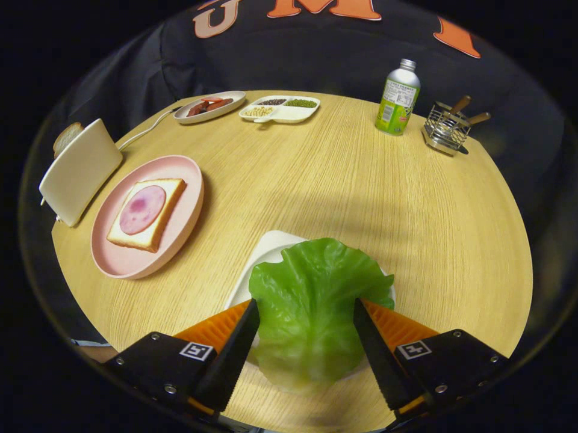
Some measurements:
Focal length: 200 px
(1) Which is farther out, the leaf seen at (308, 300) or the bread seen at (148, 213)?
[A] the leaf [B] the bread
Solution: B
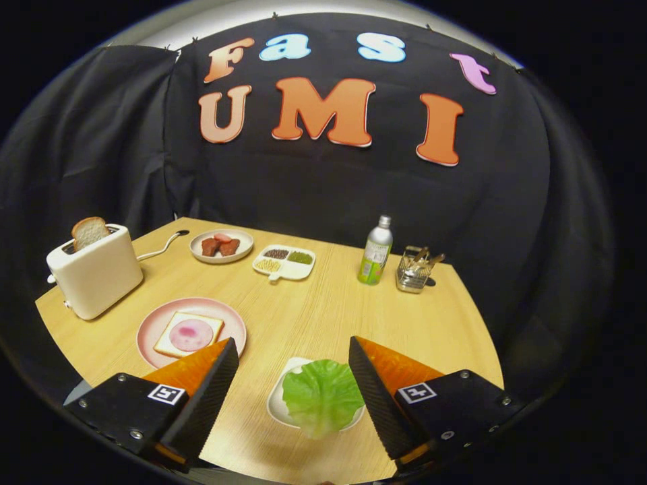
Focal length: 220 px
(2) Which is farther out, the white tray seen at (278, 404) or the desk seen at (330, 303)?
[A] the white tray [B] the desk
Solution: B
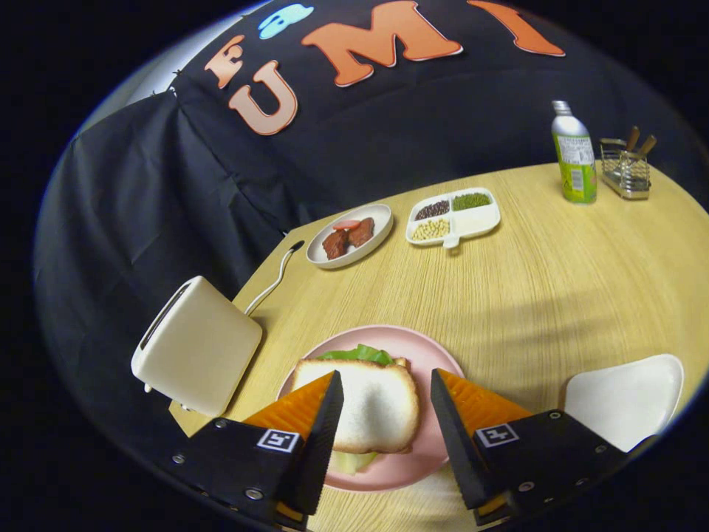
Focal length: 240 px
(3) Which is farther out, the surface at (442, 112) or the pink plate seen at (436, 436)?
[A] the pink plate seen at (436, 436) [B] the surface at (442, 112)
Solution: B
